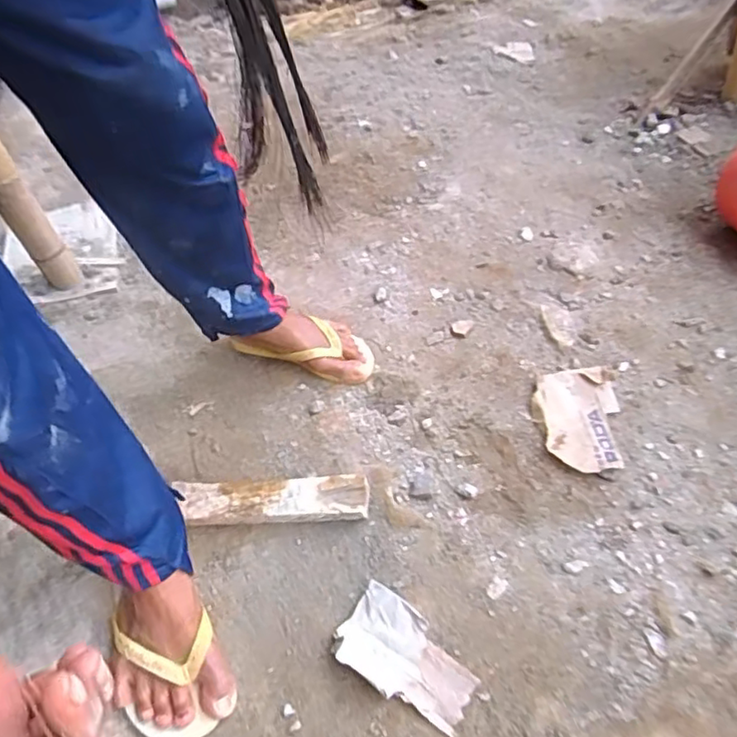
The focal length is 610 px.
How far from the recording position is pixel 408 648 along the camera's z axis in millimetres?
691

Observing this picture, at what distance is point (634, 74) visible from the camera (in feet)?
5.23

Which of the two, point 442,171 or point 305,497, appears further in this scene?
point 442,171

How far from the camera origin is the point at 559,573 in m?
0.73

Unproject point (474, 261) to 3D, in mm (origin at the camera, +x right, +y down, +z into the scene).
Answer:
(206, -202, 1142)

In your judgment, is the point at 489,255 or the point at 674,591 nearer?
the point at 674,591

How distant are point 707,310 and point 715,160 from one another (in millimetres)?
472

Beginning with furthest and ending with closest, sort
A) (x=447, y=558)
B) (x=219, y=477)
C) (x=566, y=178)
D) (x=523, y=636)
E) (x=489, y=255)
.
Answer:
(x=566, y=178) > (x=489, y=255) > (x=219, y=477) > (x=447, y=558) > (x=523, y=636)

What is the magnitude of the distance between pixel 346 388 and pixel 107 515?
0.42m

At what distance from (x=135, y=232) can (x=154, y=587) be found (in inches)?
15.86

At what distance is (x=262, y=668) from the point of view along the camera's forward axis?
709 millimetres

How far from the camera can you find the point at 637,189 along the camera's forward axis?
124.4cm

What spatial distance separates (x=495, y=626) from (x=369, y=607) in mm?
148

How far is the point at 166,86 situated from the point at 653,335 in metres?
0.78

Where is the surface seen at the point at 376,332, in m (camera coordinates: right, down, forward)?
(0.021, -0.062, 1.060)

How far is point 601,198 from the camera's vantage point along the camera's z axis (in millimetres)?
1242

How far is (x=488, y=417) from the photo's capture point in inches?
35.62

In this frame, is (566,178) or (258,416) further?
(566,178)

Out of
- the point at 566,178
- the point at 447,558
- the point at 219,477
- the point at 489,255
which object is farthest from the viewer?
the point at 566,178

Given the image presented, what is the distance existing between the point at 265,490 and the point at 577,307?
59.8 cm

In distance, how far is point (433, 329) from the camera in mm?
1051

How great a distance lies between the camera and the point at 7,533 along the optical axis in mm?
851

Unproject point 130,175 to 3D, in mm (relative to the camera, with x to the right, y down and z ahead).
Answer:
(-232, -193, 646)
